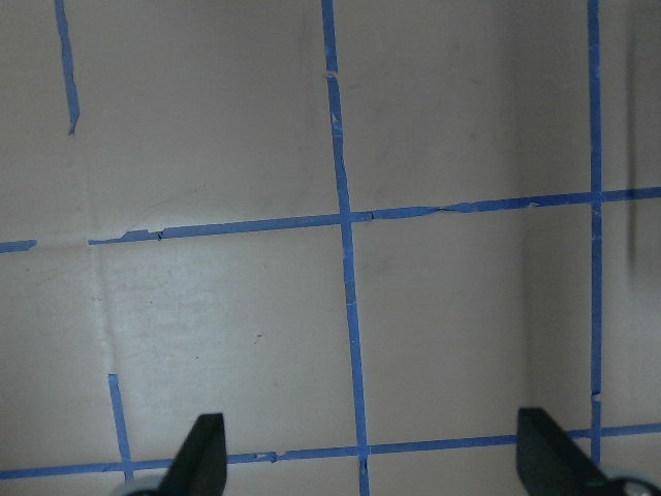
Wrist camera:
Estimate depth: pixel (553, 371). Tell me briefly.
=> Maybe 0.474 m.
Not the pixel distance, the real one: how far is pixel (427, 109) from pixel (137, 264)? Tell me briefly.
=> roughly 0.311 m
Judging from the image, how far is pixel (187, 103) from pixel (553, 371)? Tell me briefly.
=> Roughly 0.435 m in a straight line.
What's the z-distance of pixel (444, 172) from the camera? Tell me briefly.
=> Roughly 0.447 m.
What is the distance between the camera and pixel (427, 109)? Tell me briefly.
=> About 0.439 m.
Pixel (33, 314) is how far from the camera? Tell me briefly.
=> Roughly 0.474 m.
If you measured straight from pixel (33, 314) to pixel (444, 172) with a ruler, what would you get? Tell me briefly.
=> About 0.424 m.
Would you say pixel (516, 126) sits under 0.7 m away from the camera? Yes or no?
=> yes
